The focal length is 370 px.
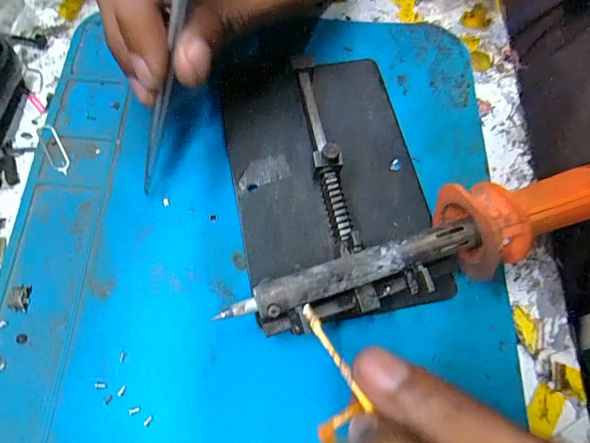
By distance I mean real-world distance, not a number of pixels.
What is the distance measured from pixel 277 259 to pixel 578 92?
34.88 inches

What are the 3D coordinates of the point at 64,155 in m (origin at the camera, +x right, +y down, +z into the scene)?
(-0.102, -0.029, 0.154)

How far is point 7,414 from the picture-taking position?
0.121m

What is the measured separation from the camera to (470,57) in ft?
0.626

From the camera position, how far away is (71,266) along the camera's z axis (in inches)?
5.46

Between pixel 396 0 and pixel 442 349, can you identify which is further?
pixel 396 0

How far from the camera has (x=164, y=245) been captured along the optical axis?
0.483ft

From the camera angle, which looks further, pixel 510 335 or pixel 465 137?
pixel 465 137

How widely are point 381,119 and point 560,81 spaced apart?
0.801 metres

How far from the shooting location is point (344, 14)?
0.646 feet

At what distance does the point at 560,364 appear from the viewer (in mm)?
144

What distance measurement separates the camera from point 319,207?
0.512 ft

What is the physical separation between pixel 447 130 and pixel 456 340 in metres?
0.093

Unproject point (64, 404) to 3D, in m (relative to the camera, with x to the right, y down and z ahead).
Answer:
(-0.081, 0.064, 0.123)

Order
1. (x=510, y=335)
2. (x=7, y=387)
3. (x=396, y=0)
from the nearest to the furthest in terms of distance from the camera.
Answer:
1. (x=7, y=387)
2. (x=510, y=335)
3. (x=396, y=0)

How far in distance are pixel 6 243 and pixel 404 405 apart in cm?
15.6

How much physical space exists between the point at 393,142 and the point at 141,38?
11.2 cm

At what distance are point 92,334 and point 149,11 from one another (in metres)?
0.112

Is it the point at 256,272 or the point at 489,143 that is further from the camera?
the point at 489,143

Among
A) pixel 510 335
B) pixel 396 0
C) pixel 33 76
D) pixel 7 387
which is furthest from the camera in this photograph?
pixel 396 0

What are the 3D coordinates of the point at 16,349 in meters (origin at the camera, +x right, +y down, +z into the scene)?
(-0.103, 0.047, 0.128)

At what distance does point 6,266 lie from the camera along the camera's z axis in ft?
0.451

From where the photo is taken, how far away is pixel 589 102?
2.551 ft
